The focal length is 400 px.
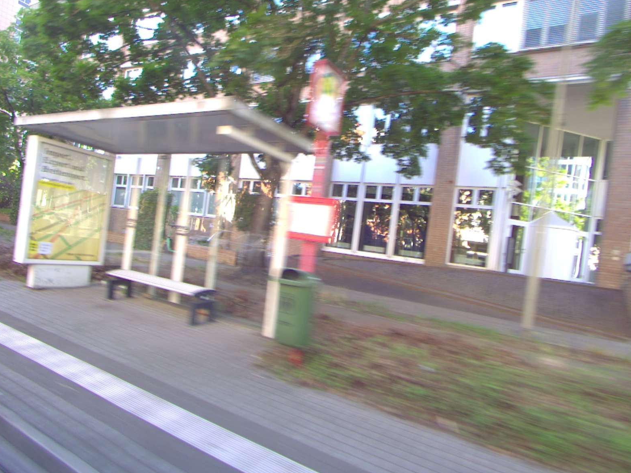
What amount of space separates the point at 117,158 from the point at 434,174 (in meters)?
12.6

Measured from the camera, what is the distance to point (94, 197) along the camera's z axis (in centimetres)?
663

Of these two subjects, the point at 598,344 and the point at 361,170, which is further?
the point at 361,170

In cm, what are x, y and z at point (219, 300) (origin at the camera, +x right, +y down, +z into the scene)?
(-160, 104, 654)

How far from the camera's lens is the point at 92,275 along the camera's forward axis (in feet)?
24.8

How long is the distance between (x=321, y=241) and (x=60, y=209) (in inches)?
187

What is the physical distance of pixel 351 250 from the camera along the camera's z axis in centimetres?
1793

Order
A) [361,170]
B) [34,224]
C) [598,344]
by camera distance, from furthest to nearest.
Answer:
[361,170] → [598,344] → [34,224]

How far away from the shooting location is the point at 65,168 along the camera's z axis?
620cm

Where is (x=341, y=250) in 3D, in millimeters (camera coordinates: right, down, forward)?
(1181, 609, 18149)

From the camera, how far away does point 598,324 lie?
34.9 feet

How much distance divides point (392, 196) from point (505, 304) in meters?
9.79

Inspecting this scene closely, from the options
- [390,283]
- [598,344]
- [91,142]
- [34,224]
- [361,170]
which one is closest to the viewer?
[34,224]

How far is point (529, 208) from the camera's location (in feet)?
60.1

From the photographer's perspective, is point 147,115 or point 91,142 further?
point 91,142

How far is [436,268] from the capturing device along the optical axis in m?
14.3

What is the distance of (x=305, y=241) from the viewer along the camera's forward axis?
3990mm

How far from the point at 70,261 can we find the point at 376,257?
12.7 m

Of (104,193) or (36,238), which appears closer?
(36,238)

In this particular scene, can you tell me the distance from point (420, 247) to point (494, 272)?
3315mm

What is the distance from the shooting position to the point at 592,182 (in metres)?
19.4

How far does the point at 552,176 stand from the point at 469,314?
415 cm

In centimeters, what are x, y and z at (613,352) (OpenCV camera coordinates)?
(504, 191, 699)
